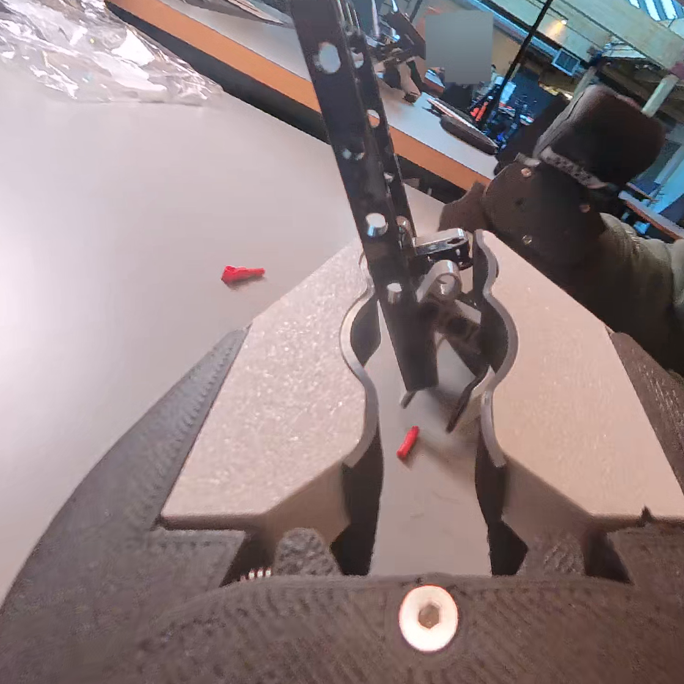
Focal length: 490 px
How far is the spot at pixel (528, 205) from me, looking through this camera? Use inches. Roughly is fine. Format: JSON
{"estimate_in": 10}
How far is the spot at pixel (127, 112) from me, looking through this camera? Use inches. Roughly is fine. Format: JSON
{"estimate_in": 18}
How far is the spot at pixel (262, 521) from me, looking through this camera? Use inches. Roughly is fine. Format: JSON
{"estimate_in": 3}
